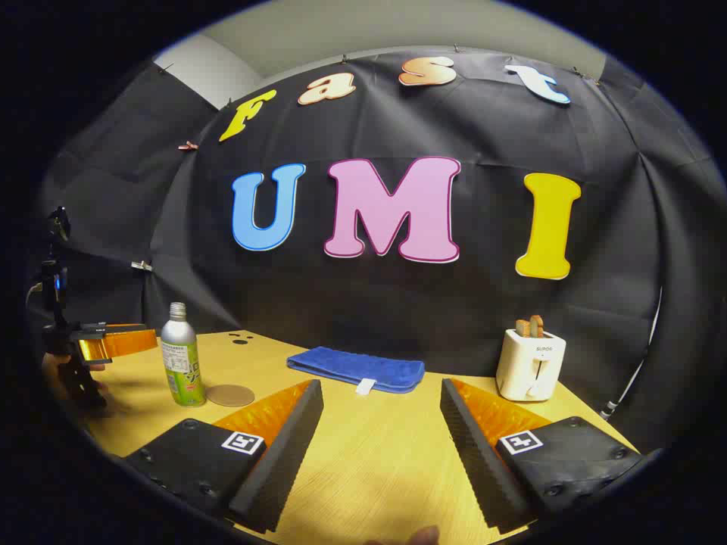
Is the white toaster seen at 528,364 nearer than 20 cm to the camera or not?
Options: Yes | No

No

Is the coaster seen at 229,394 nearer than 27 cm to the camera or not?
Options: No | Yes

No

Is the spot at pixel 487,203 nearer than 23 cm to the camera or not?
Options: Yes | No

No

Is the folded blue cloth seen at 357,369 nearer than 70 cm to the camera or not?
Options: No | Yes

Yes

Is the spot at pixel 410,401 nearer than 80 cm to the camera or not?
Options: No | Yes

Yes

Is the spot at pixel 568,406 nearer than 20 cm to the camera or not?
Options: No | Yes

No

